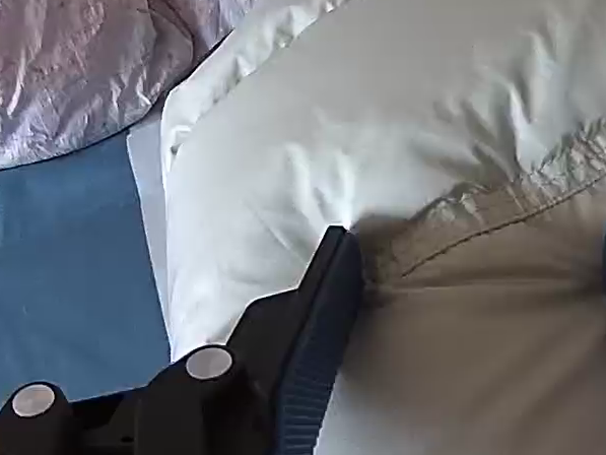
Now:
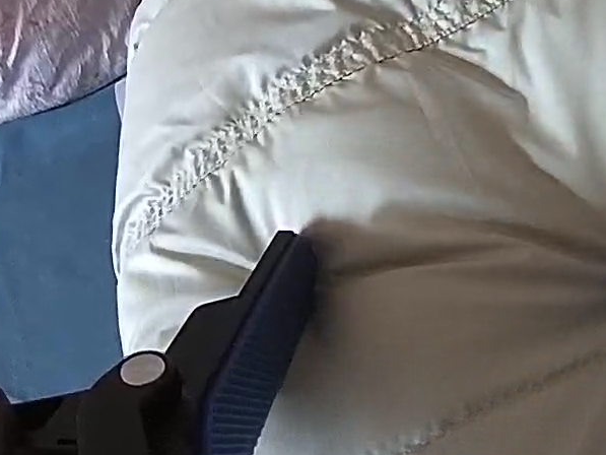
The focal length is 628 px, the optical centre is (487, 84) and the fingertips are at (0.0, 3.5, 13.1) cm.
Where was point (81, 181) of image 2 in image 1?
[94, 247]
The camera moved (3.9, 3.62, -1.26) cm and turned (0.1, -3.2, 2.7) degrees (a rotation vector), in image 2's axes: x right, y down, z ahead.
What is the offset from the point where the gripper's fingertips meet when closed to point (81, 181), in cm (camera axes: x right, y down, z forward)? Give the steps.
Same point in image 1: (94, 247)
Lens distortion: too large to triangulate
Depth ≈ 25.7 cm
Right of the camera ≈ -19.8 cm
Down from the camera ≈ 4.7 cm
From the fingertips = (right, down, depth) − fingertips = (-19.8, 4.7, 25.7) − (0.0, 3.5, 13.1) = (-19.8, 1.2, 12.6) cm
Between the fingers? no
